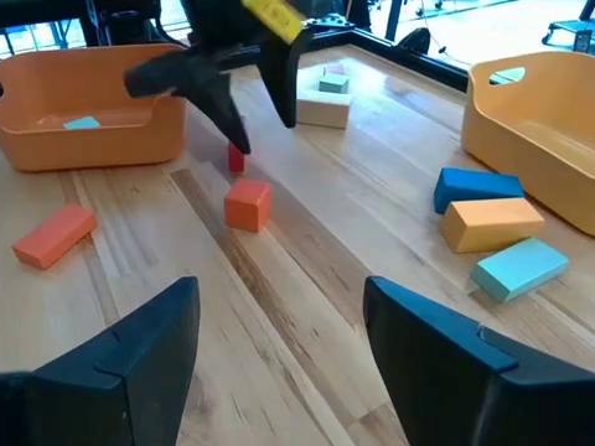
In a mirrored copy of this image, which would be further right, the orange block at 40,248 or the teal block at 332,84?

the orange block

Should someone push the teal block at 332,84 leftward, as the camera sees it, to bring it within the gripper's reach?

yes

Assuming x increases rightward, does the orange block at 40,248 have a smaller x-coordinate than the image's centre pixel?

yes

In standard image coordinates, where y grows downward, which of the teal block at 332,84 or the orange block at 40,248 has the larger y value?

the orange block

